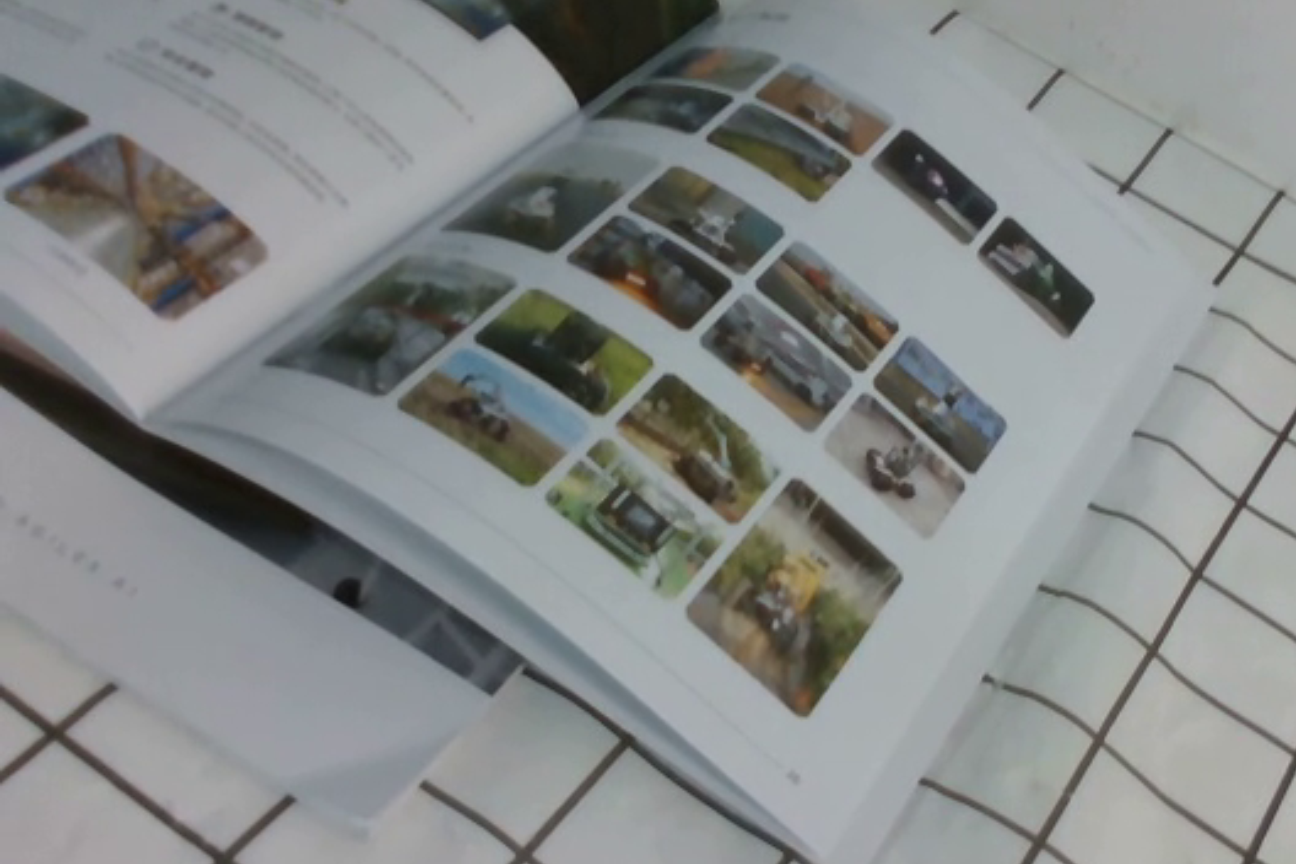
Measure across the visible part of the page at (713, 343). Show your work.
Actual size: about 19.5 cm
Opposite edges: (482, 192), (1045, 560)
Apparent size = sqrt((1045 - 482)^2 + (560 - 192)^2) = 673 px
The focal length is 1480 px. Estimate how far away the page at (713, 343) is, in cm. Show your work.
Depth = focal length * actual size / apparent size = 1480 * 19.5 / 673 = 42.9 cm
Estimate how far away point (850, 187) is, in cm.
46.4
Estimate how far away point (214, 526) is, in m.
0.364
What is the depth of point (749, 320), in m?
0.415
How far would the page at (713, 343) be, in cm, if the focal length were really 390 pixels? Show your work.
Depth = focal length * actual size / apparent size = 390 * 19.5 / 673 = 11.3 cm
